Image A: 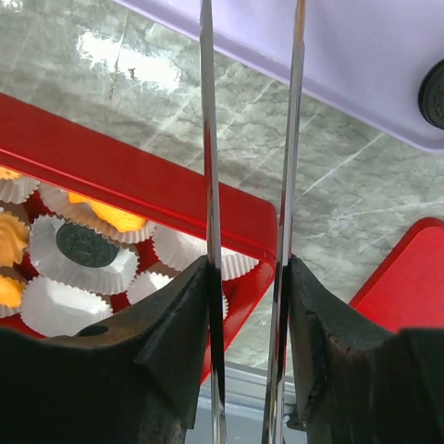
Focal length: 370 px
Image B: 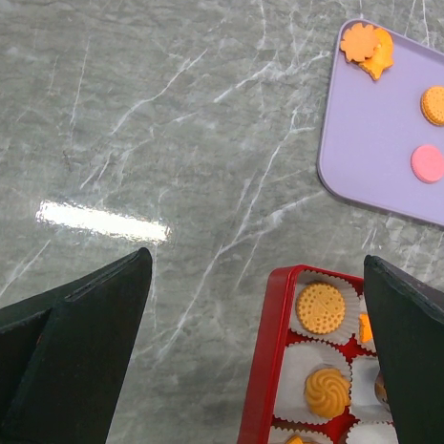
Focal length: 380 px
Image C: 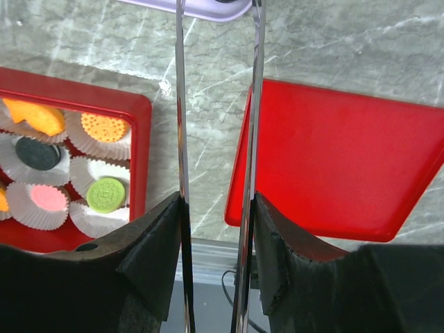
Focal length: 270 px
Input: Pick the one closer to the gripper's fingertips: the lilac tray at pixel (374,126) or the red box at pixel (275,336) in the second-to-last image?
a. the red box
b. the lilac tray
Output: a. the red box
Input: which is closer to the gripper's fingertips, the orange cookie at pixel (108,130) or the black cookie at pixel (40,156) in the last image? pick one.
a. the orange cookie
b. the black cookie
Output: a. the orange cookie
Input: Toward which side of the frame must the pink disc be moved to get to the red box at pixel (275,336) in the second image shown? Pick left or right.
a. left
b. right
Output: a. left
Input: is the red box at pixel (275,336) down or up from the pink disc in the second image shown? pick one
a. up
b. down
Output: b. down
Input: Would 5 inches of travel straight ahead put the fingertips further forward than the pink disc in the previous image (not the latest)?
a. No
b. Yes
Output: a. No
